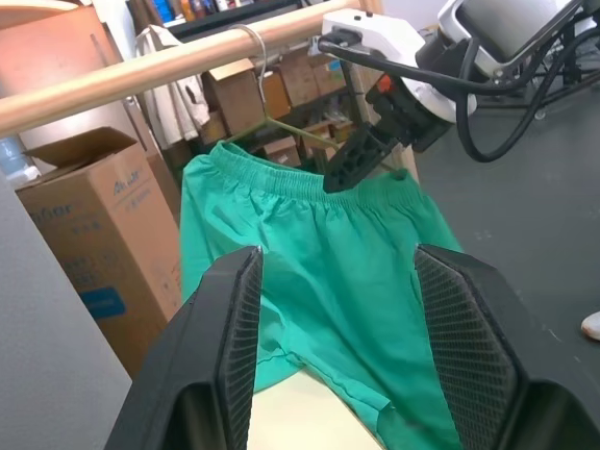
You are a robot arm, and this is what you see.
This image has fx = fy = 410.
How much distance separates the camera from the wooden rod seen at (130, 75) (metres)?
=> From the viewpoint of this photo, the wooden rod seen at (130, 75) is 0.342 m away.
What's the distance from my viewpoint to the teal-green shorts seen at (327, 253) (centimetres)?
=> The depth of the teal-green shorts seen at (327, 253) is 38.6 cm.
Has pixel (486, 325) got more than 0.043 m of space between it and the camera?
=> Yes
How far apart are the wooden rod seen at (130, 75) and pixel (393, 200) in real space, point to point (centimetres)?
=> A straight line from the wooden rod seen at (130, 75) to pixel (393, 200) would be 25.1 cm long.
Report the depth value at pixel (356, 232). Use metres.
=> From the viewpoint of this photo, pixel (356, 232) is 0.381 m away.
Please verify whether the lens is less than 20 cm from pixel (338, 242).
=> No
